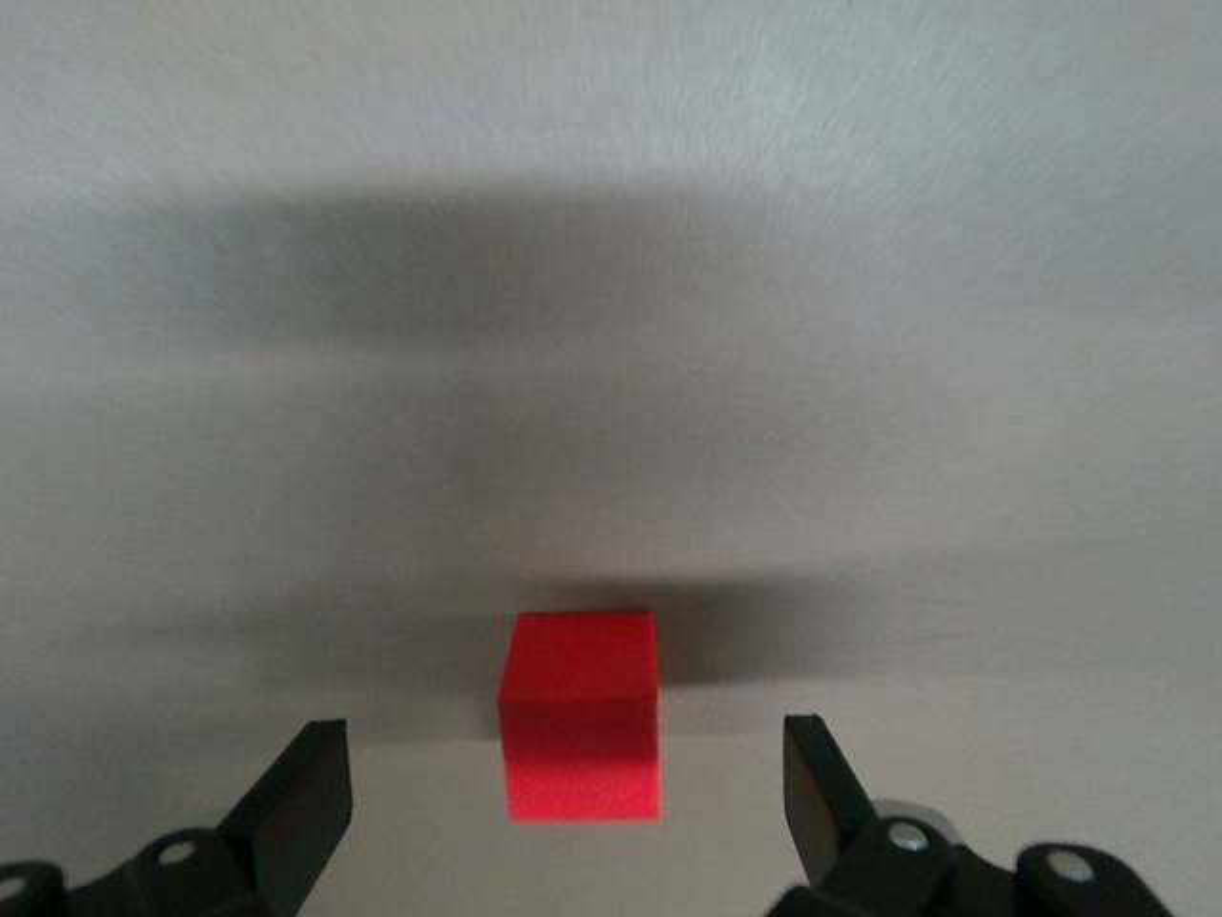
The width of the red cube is 34 mm.
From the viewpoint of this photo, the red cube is 156 mm away.
